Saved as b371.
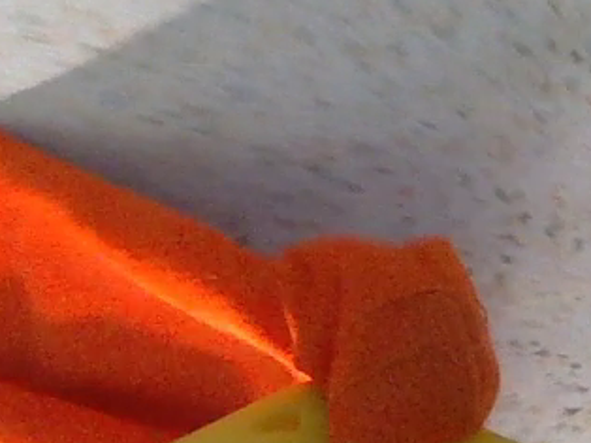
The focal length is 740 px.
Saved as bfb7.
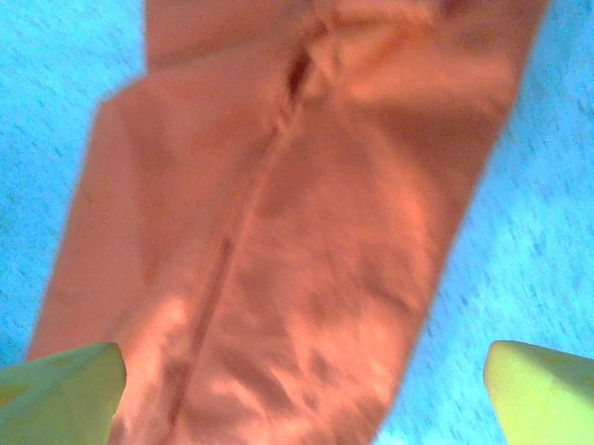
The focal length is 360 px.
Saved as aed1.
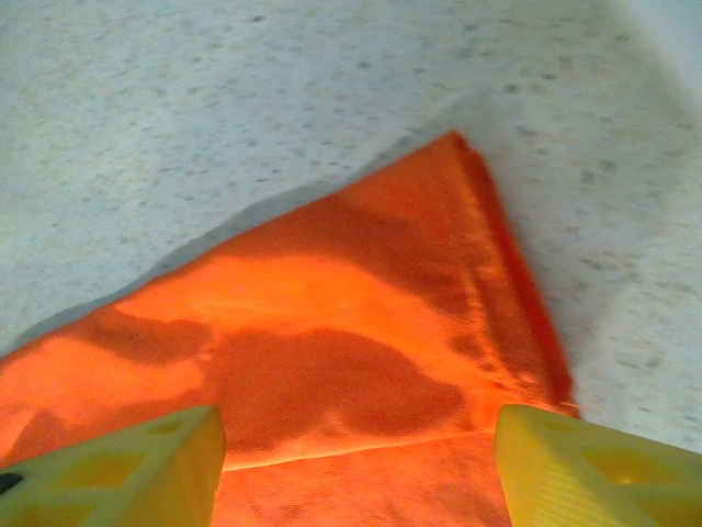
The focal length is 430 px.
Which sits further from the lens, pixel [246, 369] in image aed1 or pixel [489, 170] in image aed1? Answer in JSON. {"result": "pixel [246, 369] in image aed1"}
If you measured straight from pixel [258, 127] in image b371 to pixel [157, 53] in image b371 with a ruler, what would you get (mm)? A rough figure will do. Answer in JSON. {"result_mm": 30}
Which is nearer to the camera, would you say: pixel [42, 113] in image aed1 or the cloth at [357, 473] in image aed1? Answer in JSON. {"result": "cloth at [357, 473] in image aed1"}
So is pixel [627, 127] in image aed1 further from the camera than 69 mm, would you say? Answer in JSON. {"result": true}
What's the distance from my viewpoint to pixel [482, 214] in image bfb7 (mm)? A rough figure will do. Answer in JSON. {"result_mm": 185}
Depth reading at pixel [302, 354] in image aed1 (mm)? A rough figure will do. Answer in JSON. {"result_mm": 191}
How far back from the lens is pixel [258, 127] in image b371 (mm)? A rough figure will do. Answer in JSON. {"result_mm": 165}
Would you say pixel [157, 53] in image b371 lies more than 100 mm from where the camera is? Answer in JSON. {"result": true}
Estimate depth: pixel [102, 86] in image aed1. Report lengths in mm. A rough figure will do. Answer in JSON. {"result_mm": 244}
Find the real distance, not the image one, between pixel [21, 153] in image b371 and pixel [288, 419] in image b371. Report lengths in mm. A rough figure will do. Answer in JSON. {"result_mm": 128}
